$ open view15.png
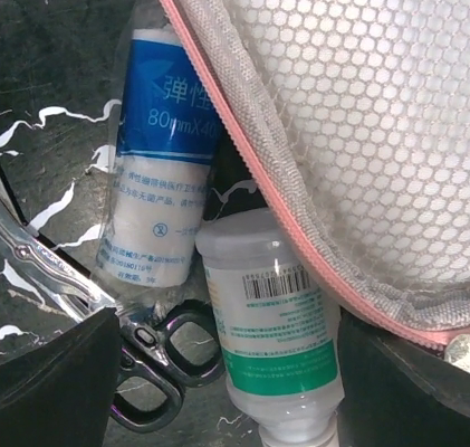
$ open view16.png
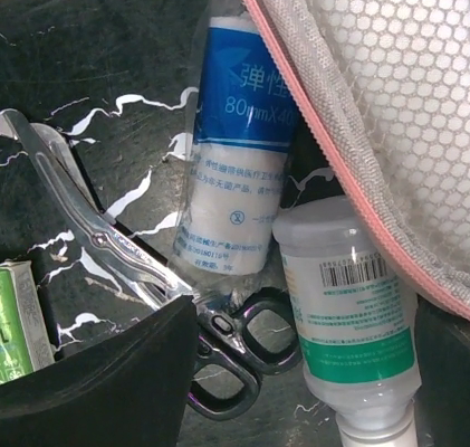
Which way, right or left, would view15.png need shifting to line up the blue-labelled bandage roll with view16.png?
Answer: right
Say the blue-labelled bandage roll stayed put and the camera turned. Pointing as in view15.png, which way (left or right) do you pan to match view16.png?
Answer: left
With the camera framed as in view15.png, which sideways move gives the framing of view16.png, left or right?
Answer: left
